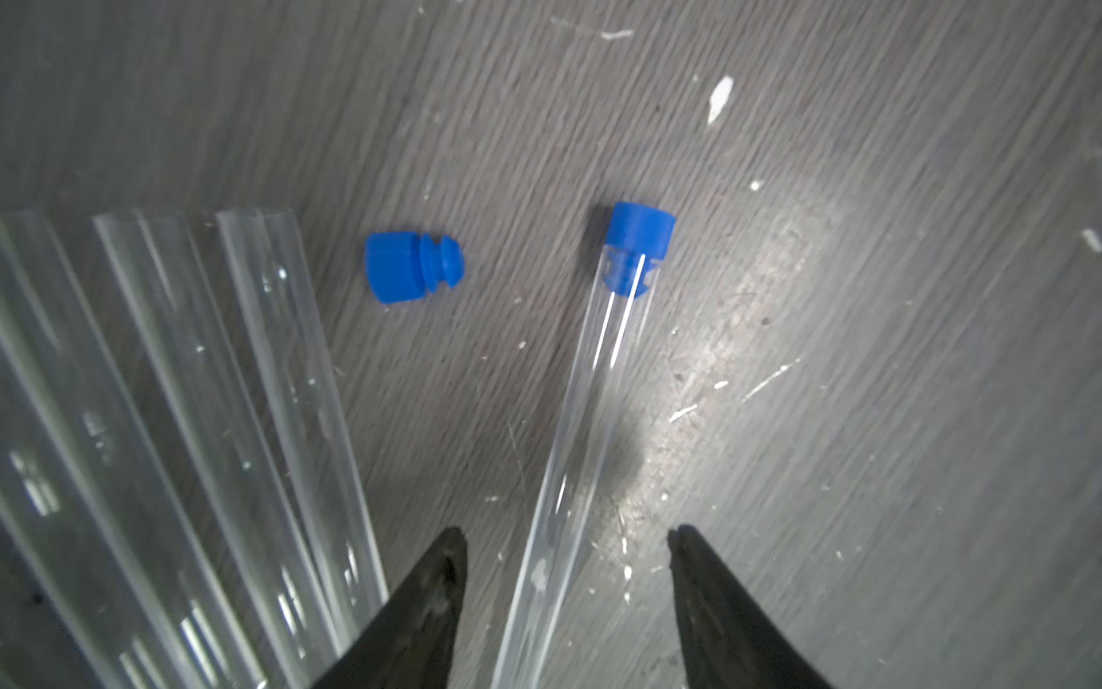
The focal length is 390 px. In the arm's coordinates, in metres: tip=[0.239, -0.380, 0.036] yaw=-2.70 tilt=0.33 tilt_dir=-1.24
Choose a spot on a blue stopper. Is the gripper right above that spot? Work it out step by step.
Blue stopper: pixel (638, 236)
Going straight down, the gripper lands at: (553, 505)
Error right in the picture: about 0.021 m
Error up in the picture: about 0.072 m
Picture right, in the arm's axes = (cos(yaw), sin(yaw)) = (cos(-2.70), sin(-2.70)) = (-0.904, -0.427)
Picture up, in the arm's axes = (-sin(yaw), cos(yaw)) = (0.427, -0.904)
Move = error right * picture right + error up * picture up = 0.021 * (-0.904, -0.427) + 0.072 * (0.427, -0.904) = (0.012, -0.074) m
Target = tip + move = (0.239, -0.380) + (0.012, -0.074) = (0.251, -0.454) m
Distance to move = sqrt(0.012^2 + (-0.074)^2) = 0.075 m
Lined up (within 0.02 m)? 0.075 >= 0.02, so no
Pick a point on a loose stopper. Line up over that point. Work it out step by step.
Loose stopper: pixel (411, 267)
Going straight down, the gripper lands at: (553, 505)
Error right in the picture: about -0.032 m
Error up in the picture: about 0.066 m
Picture right, in the arm's axes = (cos(yaw), sin(yaw)) = (cos(-2.70), sin(-2.70)) = (-0.904, -0.427)
Picture up, in the arm's axes = (-sin(yaw), cos(yaw)) = (0.427, -0.904)
Move = error right * picture right + error up * picture up = -0.032 * (-0.904, -0.427) + 0.066 * (0.427, -0.904) = (0.057, -0.046) m
Target = tip + move = (0.239, -0.380) + (0.057, -0.046) = (0.296, -0.426) m
Distance to move = sqrt(0.057^2 + (-0.046)^2) = 0.073 m
Lined up already (within 0.02 m)? 0.073 >= 0.02, so no
